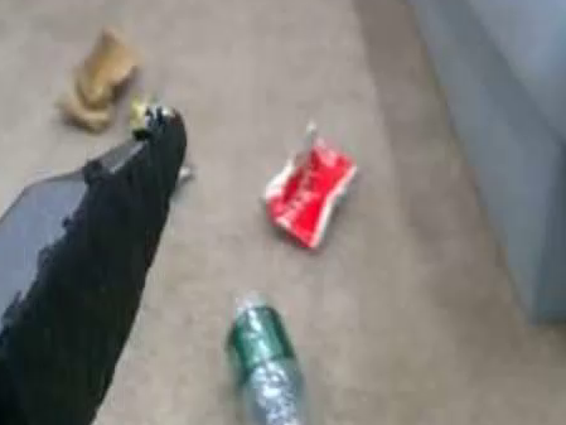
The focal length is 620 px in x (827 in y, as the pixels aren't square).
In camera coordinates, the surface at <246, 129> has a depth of 98 centimeters.
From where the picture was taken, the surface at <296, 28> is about 125 centimeters away.
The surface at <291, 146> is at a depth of 94 centimeters.
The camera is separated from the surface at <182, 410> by 62 centimeters.
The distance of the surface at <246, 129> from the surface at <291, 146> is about 8 centimeters.
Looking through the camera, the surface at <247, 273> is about 75 centimeters away.
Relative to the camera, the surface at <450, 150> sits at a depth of 93 centimeters.
